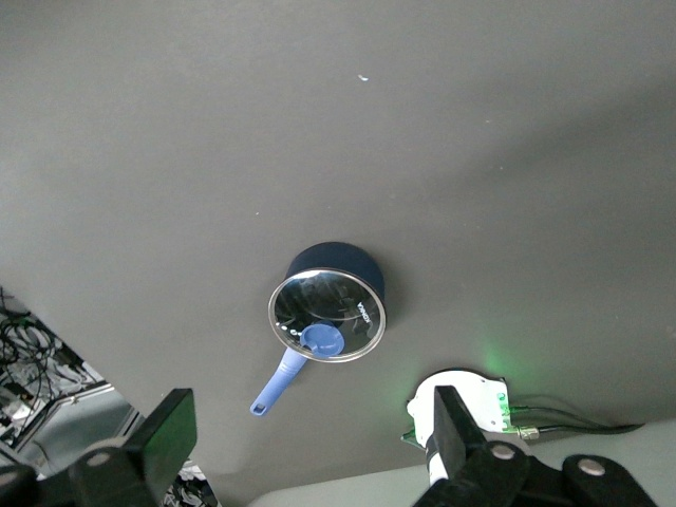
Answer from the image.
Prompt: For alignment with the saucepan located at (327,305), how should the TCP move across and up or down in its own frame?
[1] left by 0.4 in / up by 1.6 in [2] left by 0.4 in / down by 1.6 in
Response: 2

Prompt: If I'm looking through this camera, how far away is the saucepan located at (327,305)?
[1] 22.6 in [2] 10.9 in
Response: 1

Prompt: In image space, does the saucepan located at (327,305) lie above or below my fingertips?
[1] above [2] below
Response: 1

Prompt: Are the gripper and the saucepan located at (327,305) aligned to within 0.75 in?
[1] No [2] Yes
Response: 1

